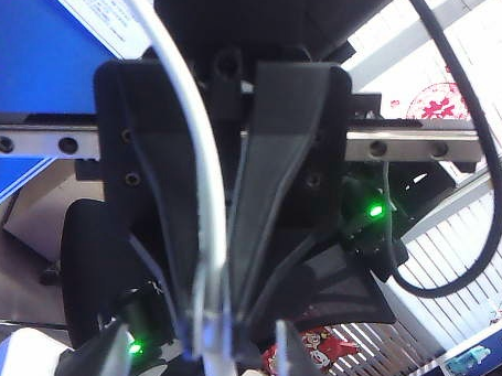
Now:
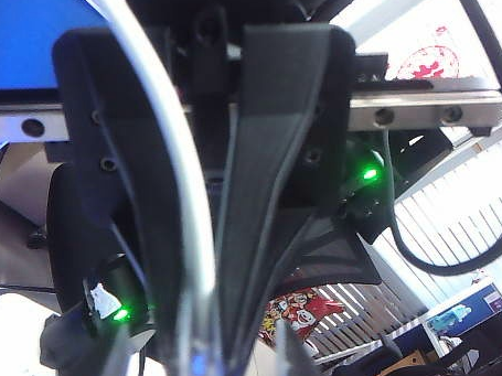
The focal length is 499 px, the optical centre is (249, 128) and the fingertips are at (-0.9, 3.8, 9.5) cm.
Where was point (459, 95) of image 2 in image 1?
[445, 133]
